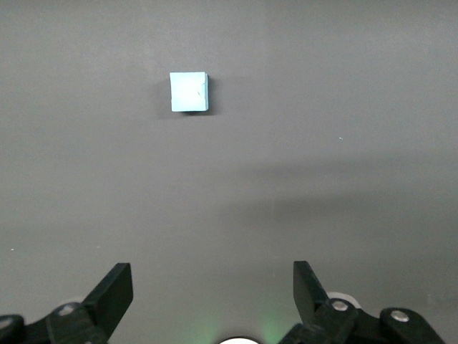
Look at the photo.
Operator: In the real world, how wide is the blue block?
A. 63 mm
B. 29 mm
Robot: A.
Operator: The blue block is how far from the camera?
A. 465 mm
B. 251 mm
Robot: A.
